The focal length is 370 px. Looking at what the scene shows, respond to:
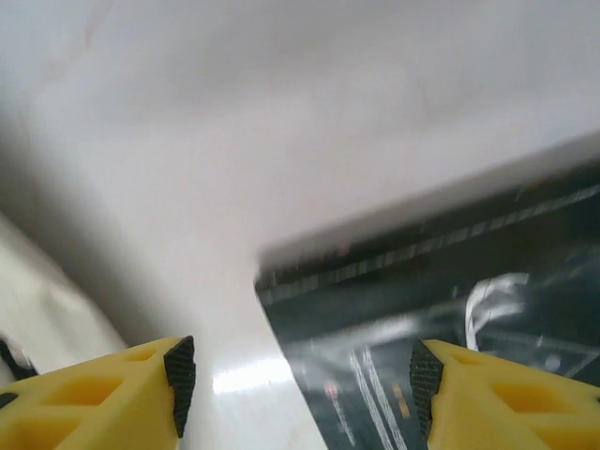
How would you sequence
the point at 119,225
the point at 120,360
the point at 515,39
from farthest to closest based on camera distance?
the point at 119,225, the point at 515,39, the point at 120,360

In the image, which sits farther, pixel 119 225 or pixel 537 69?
pixel 119 225

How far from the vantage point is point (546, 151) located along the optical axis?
0.143m

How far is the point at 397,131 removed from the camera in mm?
148

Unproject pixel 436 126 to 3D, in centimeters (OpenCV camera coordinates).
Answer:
(5.5, -3.9, 14.5)

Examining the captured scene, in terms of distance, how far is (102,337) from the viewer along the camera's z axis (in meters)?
0.164

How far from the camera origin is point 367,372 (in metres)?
0.163

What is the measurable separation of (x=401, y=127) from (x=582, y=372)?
4.96 inches

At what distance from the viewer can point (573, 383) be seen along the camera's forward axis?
0.223 ft

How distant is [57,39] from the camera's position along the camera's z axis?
0.503 feet

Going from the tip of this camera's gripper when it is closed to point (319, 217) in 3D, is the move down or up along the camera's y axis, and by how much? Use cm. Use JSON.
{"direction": "up", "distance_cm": 3.7}

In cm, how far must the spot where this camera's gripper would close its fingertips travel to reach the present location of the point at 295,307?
6.3

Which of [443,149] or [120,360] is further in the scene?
[443,149]

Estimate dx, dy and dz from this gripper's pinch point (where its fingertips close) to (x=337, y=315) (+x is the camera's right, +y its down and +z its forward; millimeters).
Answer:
(15, 5, 62)

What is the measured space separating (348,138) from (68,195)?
0.132 metres

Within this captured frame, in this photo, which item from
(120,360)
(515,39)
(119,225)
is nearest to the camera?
(120,360)

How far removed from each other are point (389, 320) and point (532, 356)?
6.1cm

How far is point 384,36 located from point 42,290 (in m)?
0.174

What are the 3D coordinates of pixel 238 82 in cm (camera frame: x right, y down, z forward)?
(-2.4, -5.8, 15.0)

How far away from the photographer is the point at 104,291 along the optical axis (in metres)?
0.184

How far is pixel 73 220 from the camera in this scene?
0.576 ft

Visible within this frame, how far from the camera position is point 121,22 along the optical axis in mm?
148

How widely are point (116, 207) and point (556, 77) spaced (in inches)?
7.49

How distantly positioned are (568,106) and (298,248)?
120 millimetres

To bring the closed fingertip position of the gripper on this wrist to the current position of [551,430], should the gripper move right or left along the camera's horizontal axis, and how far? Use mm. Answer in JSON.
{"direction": "right", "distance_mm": 39}

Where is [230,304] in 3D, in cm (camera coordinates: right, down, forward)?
(-3.3, 3.8, 17.8)
